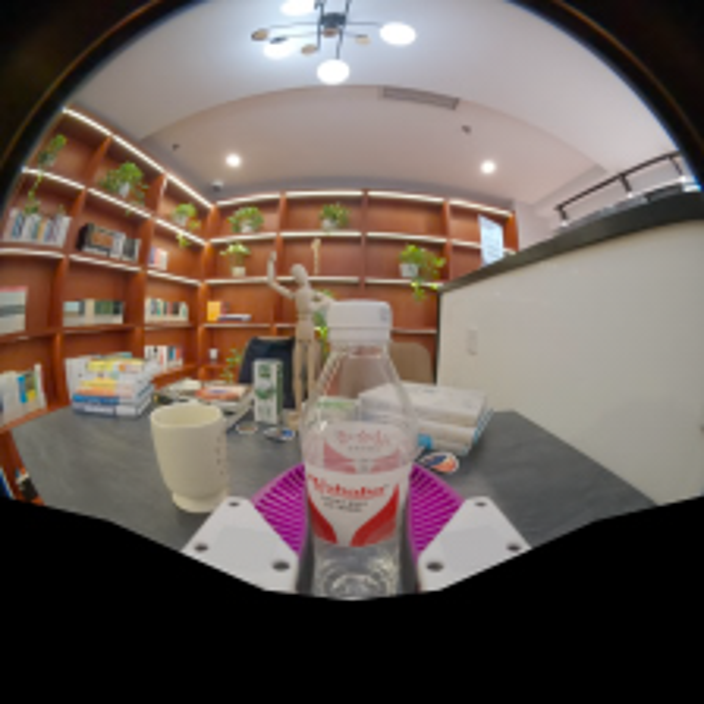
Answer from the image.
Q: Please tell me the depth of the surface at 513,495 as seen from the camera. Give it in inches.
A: 11.1in
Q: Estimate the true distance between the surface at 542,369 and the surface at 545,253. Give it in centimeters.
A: 27.6cm
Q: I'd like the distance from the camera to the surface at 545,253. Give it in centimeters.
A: 49.2cm
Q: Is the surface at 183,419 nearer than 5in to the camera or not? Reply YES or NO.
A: NO
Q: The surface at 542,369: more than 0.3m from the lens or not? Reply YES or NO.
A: YES
